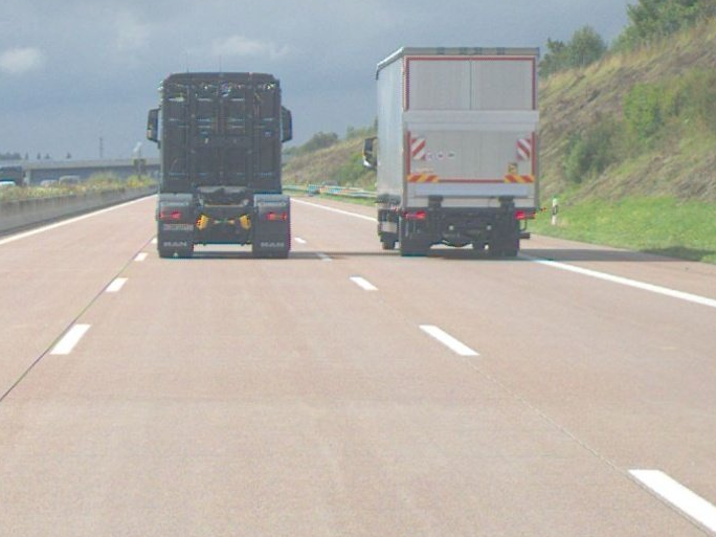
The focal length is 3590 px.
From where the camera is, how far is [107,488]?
1722 centimetres

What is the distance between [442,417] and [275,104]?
158 ft

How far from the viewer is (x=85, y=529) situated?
15259mm

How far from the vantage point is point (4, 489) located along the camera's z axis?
17102mm

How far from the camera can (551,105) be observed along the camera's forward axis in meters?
65.9

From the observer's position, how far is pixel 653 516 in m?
16.1

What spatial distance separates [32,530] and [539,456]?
468 cm

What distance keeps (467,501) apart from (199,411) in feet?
20.5

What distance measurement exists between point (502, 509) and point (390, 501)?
62cm

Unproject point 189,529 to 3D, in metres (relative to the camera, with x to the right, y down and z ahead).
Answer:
(-0.72, 1.10, 15.33)

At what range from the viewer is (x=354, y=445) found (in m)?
19.9

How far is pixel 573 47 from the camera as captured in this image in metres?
65.6

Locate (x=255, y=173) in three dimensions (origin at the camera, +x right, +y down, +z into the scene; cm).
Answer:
(-200, -186, 7012)

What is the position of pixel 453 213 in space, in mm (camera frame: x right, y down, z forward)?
(1760, -1021, 66072)

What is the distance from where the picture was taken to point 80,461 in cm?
1875

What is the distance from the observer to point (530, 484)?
17.6m

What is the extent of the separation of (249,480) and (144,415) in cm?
481
